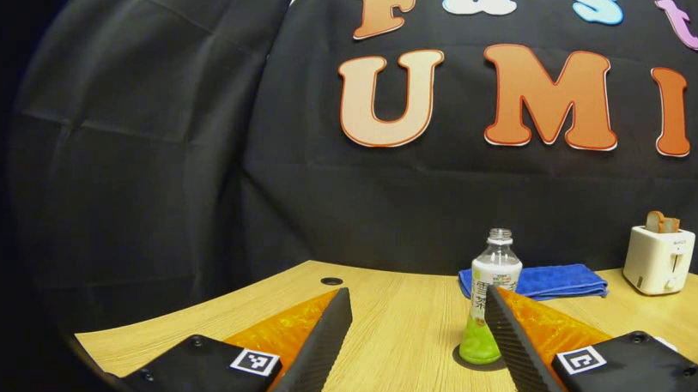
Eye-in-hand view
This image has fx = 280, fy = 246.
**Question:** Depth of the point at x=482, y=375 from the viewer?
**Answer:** Approximately 0.270 m.

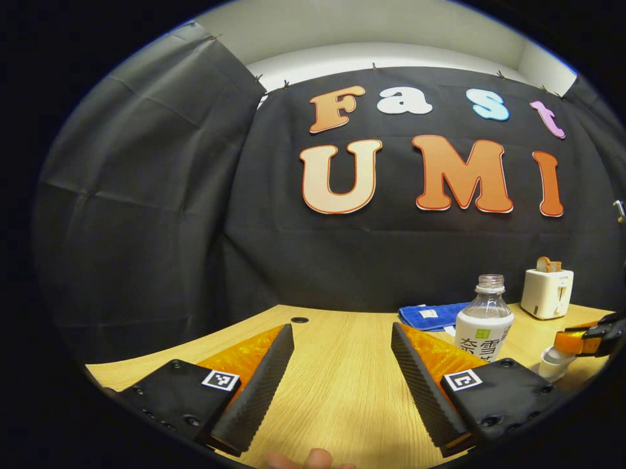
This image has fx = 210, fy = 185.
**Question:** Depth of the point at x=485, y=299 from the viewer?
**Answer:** Approximately 0.144 m.

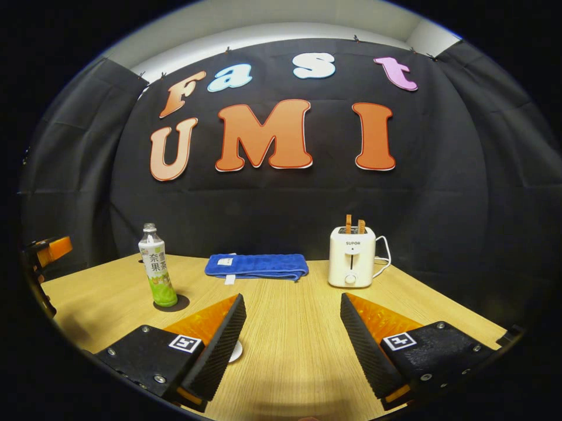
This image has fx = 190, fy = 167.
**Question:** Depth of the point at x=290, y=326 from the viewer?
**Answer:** Approximately 0.281 m.

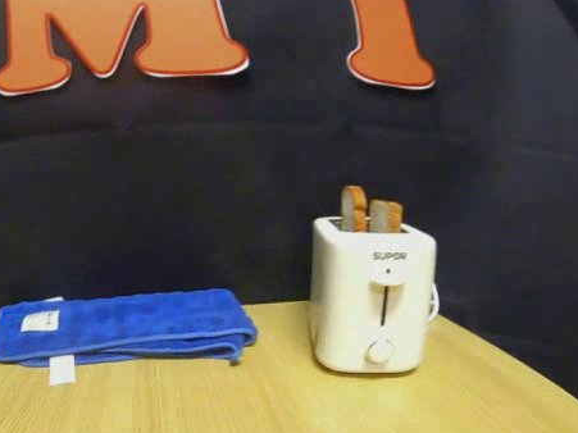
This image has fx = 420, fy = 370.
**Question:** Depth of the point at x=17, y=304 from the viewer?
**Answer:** Approximately 0.546 m.

